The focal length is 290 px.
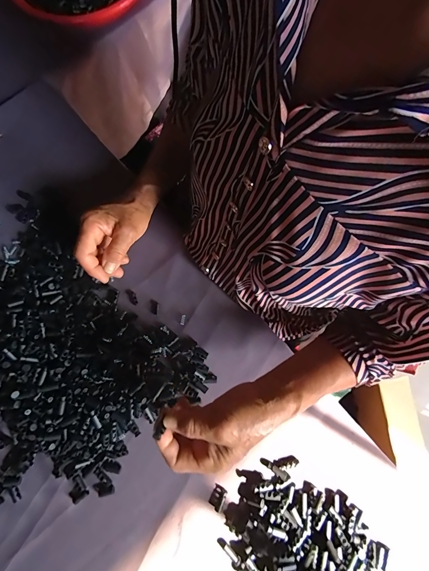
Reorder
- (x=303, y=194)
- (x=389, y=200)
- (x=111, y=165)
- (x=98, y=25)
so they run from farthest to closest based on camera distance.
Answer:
(x=98, y=25) → (x=111, y=165) → (x=303, y=194) → (x=389, y=200)

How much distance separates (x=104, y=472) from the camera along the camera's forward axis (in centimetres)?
36.1

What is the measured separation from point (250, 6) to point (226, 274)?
0.25 metres

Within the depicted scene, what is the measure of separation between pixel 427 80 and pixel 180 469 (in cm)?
32.0

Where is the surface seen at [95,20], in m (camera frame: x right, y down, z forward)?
(-0.202, -0.452, 0.502)

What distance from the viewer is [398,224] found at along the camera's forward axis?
6.91 inches

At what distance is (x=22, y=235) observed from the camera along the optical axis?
0.43m

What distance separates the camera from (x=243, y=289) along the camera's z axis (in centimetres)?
36.6

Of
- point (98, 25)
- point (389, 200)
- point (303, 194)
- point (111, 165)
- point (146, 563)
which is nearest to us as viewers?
point (389, 200)

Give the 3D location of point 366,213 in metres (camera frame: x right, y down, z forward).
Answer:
(0.094, -0.045, 0.182)

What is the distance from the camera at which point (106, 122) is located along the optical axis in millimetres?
642

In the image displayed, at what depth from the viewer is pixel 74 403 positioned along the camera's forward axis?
364 millimetres

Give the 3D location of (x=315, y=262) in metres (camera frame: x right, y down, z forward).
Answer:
(0.078, -0.017, 0.226)

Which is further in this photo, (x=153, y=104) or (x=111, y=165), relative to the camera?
(x=153, y=104)

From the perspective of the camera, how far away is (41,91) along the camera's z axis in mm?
478

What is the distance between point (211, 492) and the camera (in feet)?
1.20

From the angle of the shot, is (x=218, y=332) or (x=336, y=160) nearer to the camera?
(x=336, y=160)

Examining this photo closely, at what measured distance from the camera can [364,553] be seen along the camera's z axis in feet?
1.11

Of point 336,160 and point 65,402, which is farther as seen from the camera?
point 65,402

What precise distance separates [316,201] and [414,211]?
5.6cm

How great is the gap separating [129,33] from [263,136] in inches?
20.49

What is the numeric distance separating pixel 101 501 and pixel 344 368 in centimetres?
32.9

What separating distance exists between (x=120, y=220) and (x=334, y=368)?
0.29 meters
